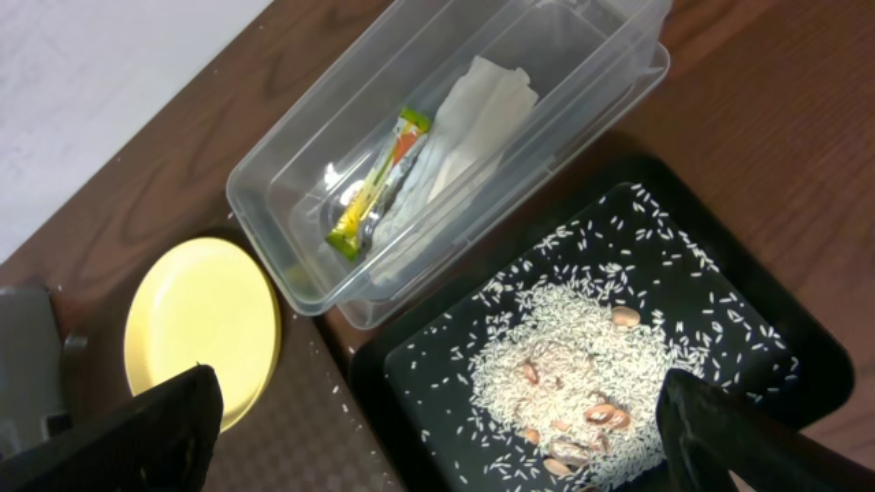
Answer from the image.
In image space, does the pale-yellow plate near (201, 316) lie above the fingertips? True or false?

True.

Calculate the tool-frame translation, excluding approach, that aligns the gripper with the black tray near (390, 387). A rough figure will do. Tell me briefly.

Move the gripper 1 inch left and 7 inches down.

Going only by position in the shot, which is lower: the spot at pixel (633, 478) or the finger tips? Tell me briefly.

The spot at pixel (633, 478) is lower in the shot.

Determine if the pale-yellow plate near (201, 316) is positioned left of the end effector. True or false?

True

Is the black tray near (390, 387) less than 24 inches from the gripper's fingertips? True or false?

True

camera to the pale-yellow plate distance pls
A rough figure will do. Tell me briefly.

Roughly 17 inches from the viewpoint.

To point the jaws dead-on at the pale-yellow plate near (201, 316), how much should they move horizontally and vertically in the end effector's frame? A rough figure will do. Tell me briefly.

You'd move 9 inches left and 7 inches down.

